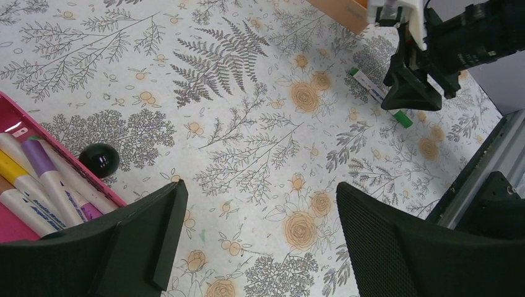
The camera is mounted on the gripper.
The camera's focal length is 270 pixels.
The pink tray at pixel [17, 123] is to the right of the end effector, true? Write 1 for yes and 0 for no.
0
What's the camera depth reading for the black ball at pixel [99, 158] (cm)? Leave out the unit.
22.0
fingertips—the teal-capped marker at pixel [361, 78] distance (cm)? Leave out the unit.
31.7
State the lateral offset of the black ball at pixel [99, 158] with respect to the gripper tips. Use cm. Leave out the unit. Count left as positive.
+13.5
